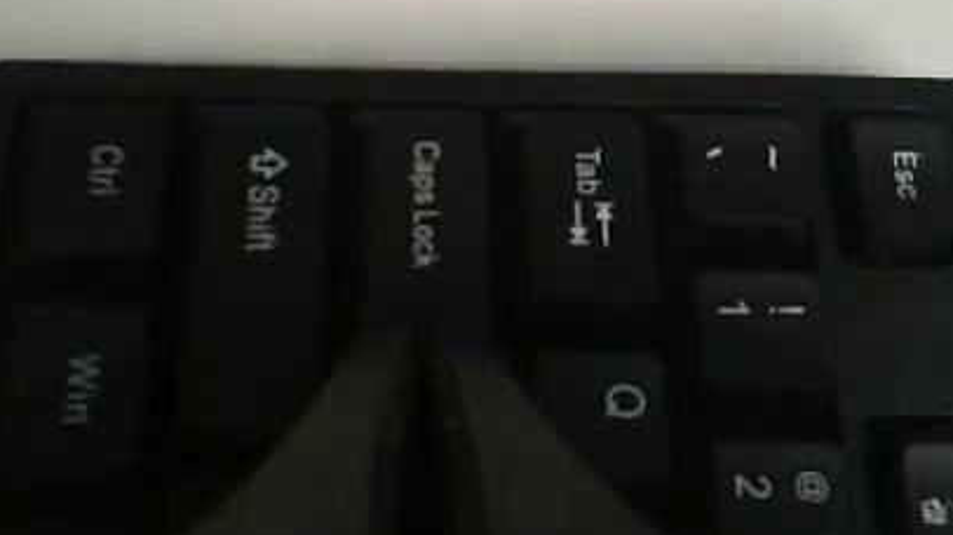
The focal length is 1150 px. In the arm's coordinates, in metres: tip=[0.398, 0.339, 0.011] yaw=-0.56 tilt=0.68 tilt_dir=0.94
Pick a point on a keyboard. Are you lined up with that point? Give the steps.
Keyboard: at (773, 294)
Where the gripper would land if it went straight down: (405, 476)
Error right in the image: about 0.039 m
Error up in the image: about 0.019 m
Image right, in the arm's axes = (cos(yaw), sin(yaw)) = (cos(-0.56), sin(-0.56)) = (0.847, -0.531)
Image up, in the arm's axes = (-sin(yaw), cos(yaw)) = (0.531, 0.847)
Move = error right * image right + error up * image up = 0.039 * (0.847, -0.531) + 0.019 * (0.531, 0.847) = (0.043, -0.005) m
Target = tip + move = (0.398, 0.339) + (0.043, -0.005) = (0.441, 0.334) m
Length of the move = sqrt(0.043^2 + (-0.005)^2) = 0.043 m
Lined up (within 0.02 m)? 0.043 >= 0.02, so no
